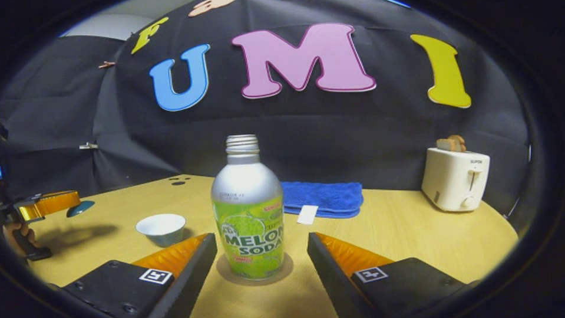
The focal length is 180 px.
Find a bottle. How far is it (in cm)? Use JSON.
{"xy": [248, 192], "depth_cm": 13.1}
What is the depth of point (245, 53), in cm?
37.2
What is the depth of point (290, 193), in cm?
41.1
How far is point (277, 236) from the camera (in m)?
0.16
